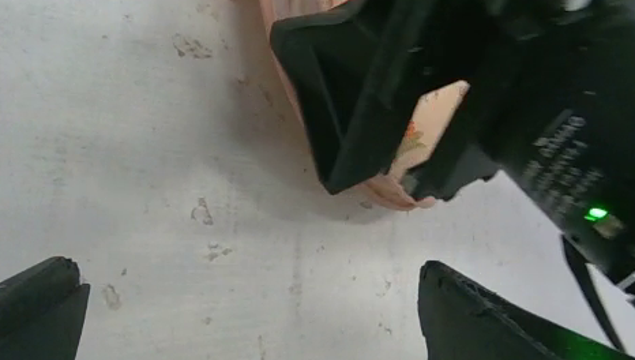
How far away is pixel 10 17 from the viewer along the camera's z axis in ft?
0.731

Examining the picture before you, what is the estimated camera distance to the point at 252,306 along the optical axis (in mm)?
299

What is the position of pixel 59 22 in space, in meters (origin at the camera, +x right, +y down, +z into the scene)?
(-0.107, -0.065, 0.237)

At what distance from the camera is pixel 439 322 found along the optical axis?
13.2cm

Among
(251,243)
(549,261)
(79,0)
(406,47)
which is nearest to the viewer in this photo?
(406,47)

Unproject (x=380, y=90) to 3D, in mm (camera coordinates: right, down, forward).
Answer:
(18, -25, 171)

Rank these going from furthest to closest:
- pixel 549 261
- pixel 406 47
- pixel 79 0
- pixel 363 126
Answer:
pixel 549 261, pixel 79 0, pixel 363 126, pixel 406 47

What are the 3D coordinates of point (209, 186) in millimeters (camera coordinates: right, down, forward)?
(-53, 3, 286)

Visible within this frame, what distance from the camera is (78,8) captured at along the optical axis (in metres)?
0.243

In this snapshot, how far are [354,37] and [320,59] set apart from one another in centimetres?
2.1

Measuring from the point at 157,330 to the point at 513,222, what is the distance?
1.106 feet

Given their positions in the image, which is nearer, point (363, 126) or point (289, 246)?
point (363, 126)

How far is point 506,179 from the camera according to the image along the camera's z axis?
496 millimetres

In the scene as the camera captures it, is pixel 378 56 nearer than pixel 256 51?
Yes

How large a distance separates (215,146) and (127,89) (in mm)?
53

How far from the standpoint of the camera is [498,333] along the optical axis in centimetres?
9.7

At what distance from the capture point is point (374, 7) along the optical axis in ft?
0.546

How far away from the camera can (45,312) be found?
0.118 metres

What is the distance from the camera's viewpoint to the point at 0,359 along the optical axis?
3.84 inches

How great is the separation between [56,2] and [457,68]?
0.165 metres

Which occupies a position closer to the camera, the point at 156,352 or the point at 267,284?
the point at 156,352
